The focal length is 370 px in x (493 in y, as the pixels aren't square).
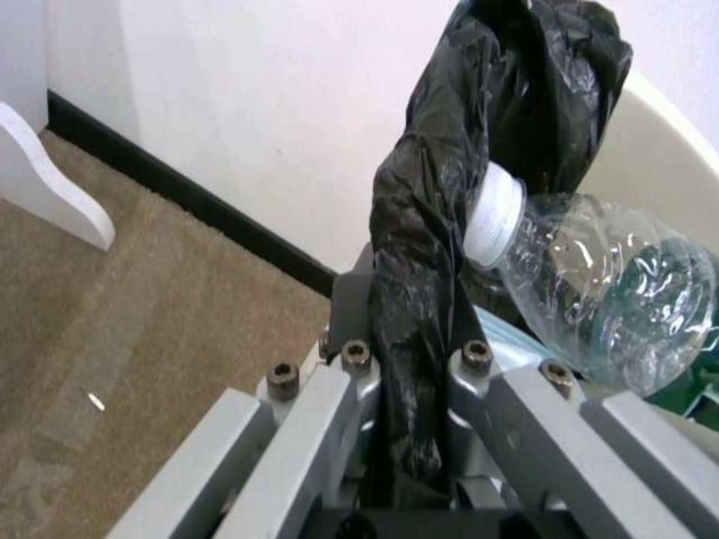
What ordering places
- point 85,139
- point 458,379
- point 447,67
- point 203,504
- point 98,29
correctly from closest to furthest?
point 203,504 < point 458,379 < point 447,67 < point 98,29 < point 85,139

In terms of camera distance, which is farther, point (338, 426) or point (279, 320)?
point (279, 320)

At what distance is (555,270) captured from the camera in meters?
0.149

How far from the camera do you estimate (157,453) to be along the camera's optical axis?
450 millimetres

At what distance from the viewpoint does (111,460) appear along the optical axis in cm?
42.3

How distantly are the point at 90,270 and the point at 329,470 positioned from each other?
0.551 meters

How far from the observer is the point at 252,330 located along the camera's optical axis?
589mm

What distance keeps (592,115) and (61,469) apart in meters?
0.528

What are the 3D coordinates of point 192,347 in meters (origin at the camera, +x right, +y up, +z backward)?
(-0.240, -0.086, -0.525)

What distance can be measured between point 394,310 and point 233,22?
1.468 ft

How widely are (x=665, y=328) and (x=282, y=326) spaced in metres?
0.547

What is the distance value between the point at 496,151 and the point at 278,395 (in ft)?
0.362

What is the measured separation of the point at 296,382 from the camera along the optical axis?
0.090m

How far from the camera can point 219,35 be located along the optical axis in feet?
1.485

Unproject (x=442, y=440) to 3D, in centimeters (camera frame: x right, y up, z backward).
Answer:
(2.1, -3.2, -9.2)

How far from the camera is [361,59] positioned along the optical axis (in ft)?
1.486

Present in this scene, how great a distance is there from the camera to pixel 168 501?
0.197ft

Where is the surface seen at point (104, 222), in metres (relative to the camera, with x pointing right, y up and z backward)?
(-0.351, 0.047, -0.502)

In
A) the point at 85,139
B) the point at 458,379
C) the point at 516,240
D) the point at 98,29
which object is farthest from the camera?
the point at 85,139

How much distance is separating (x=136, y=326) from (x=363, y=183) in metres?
0.351

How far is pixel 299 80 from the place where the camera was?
475 millimetres
